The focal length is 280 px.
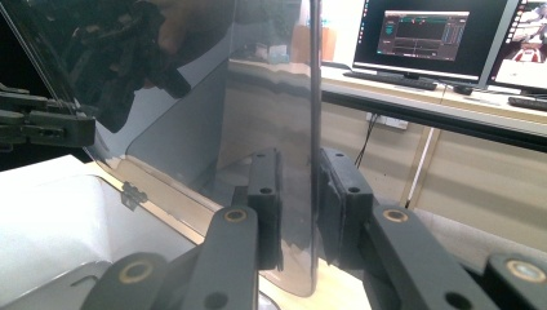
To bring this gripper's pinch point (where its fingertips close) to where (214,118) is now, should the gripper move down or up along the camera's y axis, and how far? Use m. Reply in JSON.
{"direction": "up", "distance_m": 0.022}

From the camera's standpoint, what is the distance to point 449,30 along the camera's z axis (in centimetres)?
126.2

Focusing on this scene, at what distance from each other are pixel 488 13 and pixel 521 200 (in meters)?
0.775

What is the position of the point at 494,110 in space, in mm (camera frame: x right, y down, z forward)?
(781, -155, 978)

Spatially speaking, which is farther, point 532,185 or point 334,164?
point 532,185

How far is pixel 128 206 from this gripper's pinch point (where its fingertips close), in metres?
0.174

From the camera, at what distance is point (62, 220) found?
24.9 centimetres

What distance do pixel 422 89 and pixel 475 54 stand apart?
0.923ft

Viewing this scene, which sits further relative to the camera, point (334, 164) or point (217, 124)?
point (217, 124)

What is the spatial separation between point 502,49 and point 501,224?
72.1 centimetres

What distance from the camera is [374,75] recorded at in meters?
1.419

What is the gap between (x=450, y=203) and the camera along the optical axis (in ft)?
3.858

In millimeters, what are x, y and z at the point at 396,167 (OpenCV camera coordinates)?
(549, 56, 1239)

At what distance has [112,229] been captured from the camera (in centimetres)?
26.4

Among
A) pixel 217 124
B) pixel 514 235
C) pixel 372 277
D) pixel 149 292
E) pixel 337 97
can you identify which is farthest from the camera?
pixel 514 235

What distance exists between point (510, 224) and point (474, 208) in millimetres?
124

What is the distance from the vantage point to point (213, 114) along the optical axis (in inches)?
4.68

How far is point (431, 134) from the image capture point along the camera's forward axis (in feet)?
3.717

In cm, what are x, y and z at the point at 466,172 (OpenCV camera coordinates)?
(77.1, 7.1, 110.9)

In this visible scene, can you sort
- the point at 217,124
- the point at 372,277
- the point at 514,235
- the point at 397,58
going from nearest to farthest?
the point at 372,277
the point at 217,124
the point at 514,235
the point at 397,58

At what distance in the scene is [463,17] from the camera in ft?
4.000

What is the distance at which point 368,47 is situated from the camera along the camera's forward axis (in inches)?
58.83

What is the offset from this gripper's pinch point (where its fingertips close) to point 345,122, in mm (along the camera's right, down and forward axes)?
(326, -157, 1186)

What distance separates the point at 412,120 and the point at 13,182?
90.4 centimetres

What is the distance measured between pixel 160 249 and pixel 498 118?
0.988 m

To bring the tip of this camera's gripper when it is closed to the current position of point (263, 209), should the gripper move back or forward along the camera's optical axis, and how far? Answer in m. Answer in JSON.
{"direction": "back", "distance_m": 0.039}

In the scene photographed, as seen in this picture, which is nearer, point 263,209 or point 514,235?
point 263,209
